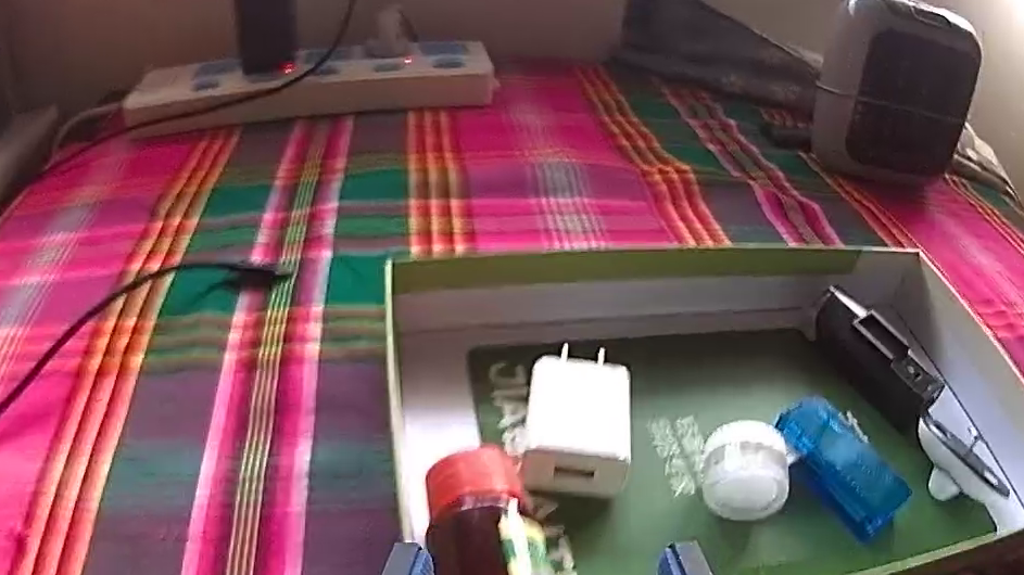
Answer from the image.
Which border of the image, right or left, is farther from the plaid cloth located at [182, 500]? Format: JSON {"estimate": "right"}
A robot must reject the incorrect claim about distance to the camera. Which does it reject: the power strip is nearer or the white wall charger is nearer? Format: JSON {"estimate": "the power strip is nearer"}
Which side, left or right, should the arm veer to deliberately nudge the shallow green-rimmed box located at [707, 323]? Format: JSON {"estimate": "right"}
